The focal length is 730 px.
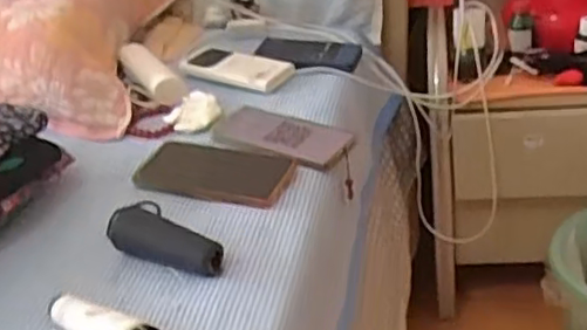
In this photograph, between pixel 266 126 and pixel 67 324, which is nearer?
pixel 67 324

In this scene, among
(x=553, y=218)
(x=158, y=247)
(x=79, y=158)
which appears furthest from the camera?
(x=553, y=218)

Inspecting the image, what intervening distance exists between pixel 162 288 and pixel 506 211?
67.6 centimetres

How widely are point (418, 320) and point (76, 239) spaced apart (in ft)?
2.263

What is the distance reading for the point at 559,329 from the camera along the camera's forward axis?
1.208 metres

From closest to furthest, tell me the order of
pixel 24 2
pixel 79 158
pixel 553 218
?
1. pixel 79 158
2. pixel 24 2
3. pixel 553 218

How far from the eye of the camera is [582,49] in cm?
111.4

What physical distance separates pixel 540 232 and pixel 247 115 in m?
0.565

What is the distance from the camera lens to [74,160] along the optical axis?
810 millimetres

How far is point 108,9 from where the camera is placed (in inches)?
41.18

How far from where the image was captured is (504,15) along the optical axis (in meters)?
1.162

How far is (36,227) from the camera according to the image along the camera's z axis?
29.12 inches

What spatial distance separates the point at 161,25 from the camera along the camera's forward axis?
1.131 meters

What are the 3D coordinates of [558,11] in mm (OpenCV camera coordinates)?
(422, -246, 1152)

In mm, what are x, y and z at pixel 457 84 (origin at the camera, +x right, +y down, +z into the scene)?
(246, -120, 1089)

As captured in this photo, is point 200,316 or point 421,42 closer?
point 200,316

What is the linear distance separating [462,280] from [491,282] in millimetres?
64

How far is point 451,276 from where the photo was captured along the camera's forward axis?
1234 mm

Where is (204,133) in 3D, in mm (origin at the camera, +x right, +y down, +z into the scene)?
(-101, -35, 853)

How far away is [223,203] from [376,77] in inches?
14.31

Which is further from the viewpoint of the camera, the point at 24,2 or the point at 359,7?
the point at 359,7

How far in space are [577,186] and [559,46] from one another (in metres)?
0.240

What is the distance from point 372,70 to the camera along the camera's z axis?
1021 mm
